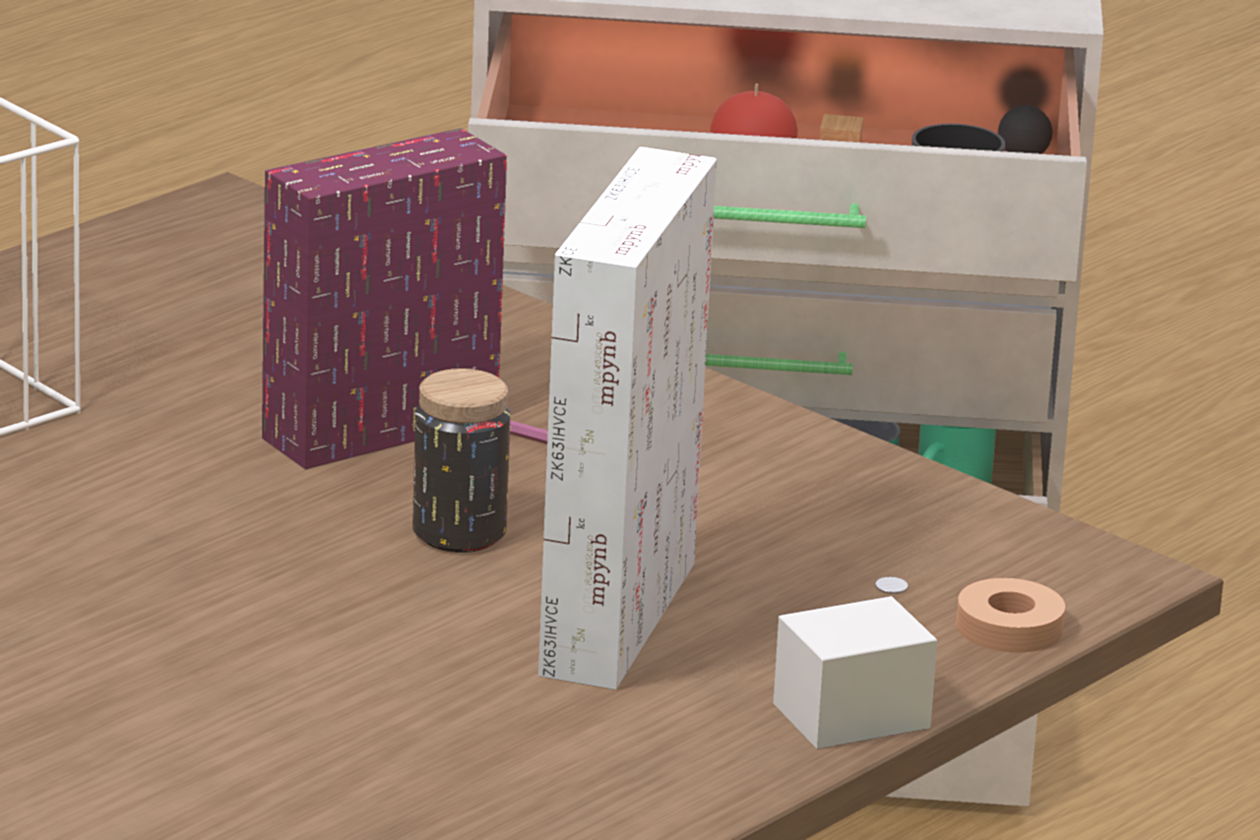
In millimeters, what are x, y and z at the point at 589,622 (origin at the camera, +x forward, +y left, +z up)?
(3049, 26, -130)

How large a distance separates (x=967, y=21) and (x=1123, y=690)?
67.3 centimetres

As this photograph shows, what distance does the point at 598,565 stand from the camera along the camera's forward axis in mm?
3030

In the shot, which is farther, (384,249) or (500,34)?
(500,34)

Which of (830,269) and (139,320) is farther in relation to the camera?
(830,269)

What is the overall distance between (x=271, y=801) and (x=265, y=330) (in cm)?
52.2

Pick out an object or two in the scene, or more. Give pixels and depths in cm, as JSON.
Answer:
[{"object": "jar", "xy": [461, 460], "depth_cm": 319.7}]

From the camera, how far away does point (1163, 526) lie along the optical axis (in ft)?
15.623

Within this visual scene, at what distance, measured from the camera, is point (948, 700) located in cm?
307.1

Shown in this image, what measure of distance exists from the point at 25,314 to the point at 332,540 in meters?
0.290

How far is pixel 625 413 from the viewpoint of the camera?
298.1 cm

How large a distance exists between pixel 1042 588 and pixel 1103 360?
1967 millimetres

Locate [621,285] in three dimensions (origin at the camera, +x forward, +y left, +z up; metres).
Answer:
(2.945, 0.005, 0.084)

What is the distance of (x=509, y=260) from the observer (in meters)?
4.306

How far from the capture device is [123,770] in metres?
2.942

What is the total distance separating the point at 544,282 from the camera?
4.313 m

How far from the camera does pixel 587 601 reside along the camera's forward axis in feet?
9.986

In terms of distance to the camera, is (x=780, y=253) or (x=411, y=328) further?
(x=780, y=253)
